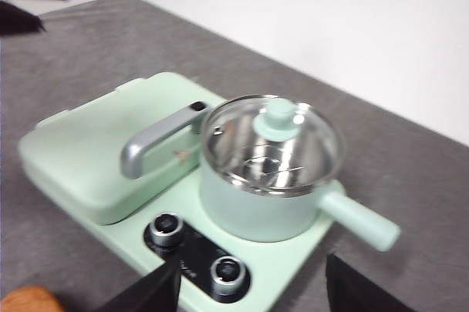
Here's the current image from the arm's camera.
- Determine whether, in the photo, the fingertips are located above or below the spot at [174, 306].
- Above.
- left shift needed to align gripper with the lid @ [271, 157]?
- No.
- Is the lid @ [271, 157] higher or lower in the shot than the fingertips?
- Higher.
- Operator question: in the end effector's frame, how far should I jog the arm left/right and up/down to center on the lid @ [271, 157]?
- Right by 2.4 cm and down by 5.5 cm.
